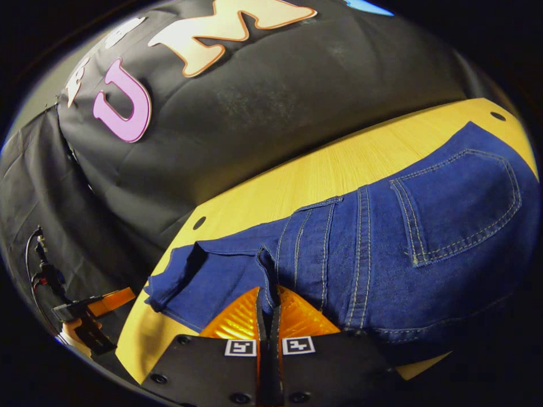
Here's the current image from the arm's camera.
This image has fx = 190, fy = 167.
Is the spot at pixel [286, 182] farther from the camera than the spot at pixel [120, 194]?
A: No
B: Yes
A
Which is nearer to us in this shot, the spot at pixel [268, 79] or the spot at pixel [225, 176]?
A: the spot at pixel [268, 79]
B: the spot at pixel [225, 176]
A
Give the depth of the spot at pixel [281, 82] relative to the camera.
A: 4.0 centimetres
B: 31.8 centimetres
C: 7.9 centimetres
D: 15.9 centimetres
B
Estimate the distance that separates the spot at pixel [252, 195] and the spot at pixel [286, 182].
A: 20.2 centimetres
B: 9.9 centimetres
B
Depth reading at the spot at pixel [252, 195]?
A: 129.7 centimetres
B: 25.8 centimetres
C: 44.2 centimetres
D: 75.7 centimetres
C
From this vantage point, how far off is the spot at pixel [318, 75]?
A: 29.3 centimetres
B: 20.4 centimetres
A
Please estimate how far the spot at pixel [318, 75] lies from the spot at pixel [281, 82].
A: 4.2 centimetres
B: 8.6 centimetres
B
